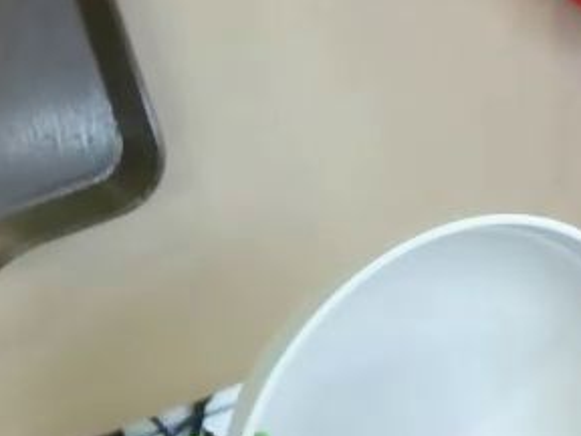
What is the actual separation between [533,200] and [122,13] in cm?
29.3

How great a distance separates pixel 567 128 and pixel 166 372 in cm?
31.1

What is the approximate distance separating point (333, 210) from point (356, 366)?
10.36 inches

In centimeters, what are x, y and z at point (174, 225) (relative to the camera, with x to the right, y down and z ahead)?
(-6.5, 0.4, 40.6)

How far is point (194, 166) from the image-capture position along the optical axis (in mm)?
407

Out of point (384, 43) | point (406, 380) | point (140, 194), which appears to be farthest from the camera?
point (384, 43)

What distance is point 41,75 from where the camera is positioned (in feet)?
1.196

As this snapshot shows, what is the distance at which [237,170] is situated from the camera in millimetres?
418

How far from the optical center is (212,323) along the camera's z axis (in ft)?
1.380

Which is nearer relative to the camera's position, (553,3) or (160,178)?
(160,178)

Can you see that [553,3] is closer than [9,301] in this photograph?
No

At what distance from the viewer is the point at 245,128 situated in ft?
1.370

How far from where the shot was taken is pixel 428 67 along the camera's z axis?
0.459 metres

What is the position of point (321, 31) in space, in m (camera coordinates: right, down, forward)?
(0.021, -0.112, 0.431)

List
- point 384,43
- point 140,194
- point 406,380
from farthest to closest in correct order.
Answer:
point 384,43 → point 140,194 → point 406,380

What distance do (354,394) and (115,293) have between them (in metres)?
0.239

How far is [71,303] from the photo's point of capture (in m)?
0.387

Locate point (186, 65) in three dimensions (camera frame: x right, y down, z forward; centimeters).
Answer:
(-5.7, -8.5, 40.0)

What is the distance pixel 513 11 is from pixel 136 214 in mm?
286

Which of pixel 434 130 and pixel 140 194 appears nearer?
pixel 140 194

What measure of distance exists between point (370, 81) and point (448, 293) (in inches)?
11.01

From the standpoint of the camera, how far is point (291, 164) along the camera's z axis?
1.415 feet

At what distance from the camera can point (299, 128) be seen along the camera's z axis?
431 millimetres
